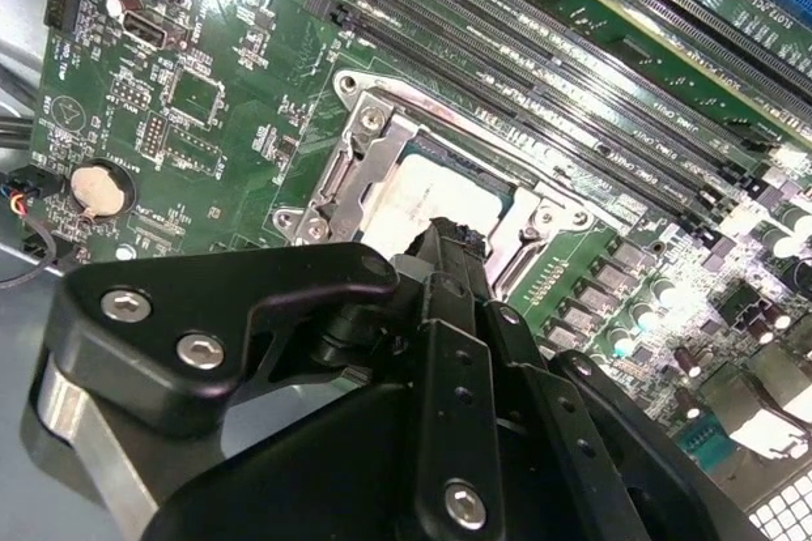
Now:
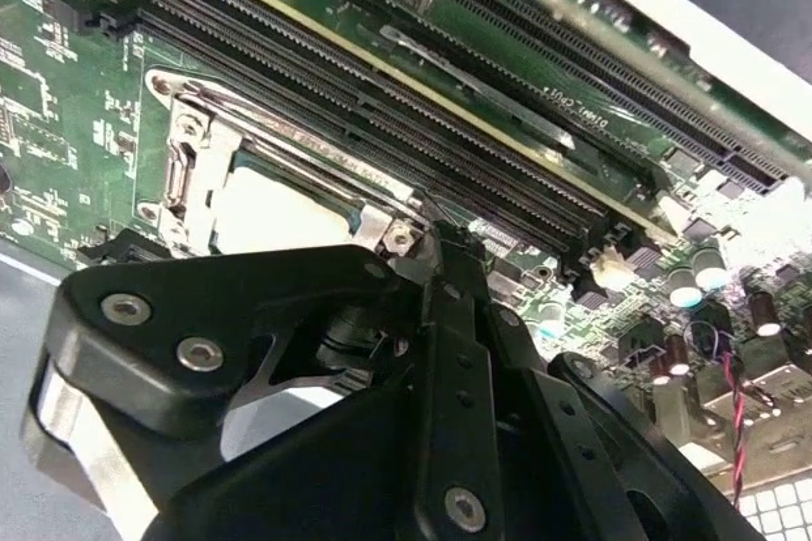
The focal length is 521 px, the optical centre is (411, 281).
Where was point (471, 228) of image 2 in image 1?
[607, 204]
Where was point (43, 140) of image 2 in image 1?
[195, 150]
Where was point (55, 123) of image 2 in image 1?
[216, 131]
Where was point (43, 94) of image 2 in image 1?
[216, 102]
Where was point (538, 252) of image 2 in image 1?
[655, 227]
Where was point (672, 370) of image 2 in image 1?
[777, 324]
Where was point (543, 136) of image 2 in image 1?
[678, 110]
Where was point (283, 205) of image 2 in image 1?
[441, 191]
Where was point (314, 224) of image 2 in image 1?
[468, 208]
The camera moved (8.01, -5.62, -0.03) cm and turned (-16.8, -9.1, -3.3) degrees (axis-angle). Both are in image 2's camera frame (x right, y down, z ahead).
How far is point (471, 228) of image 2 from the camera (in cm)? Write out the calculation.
Same point in image 1: (607, 204)
Lens distortion: small
Without the rotation = (607, 204) rotated by (16.8, 9.1, 3.3) degrees = (743, 38)
Disparity in x = 743 − 471 = 272 px
Pixels from centre = 743 − 411 = 332 px
Depth = (focal length × move right − pixels from centre × move ahead) / disparity = (521 × 8.01 − 332 × (-0.03)) / 272 = (4173.21 − (-9.96)) / 272 = 4183.17 / 272 = 15.4 cm
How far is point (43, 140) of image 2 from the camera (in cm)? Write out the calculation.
Same point in image 1: (195, 150)
Lens distortion: small
Without the rotation = (195, 150) rotated by (16.8, 9.1, 3.3) degrees = (279, -30)
Disparity in x = 279 − 43 = 236 px
Pixels from centre = 279 − 411 = -132 px
Depth = (focal length × move right − pixels from centre × move ahead) / disparity = (521 × 8.01 − (-132) × (-0.03)) / 236 = (4173.21 − 3.96) / 236 = 4169.25 / 236 = 17.7 cm
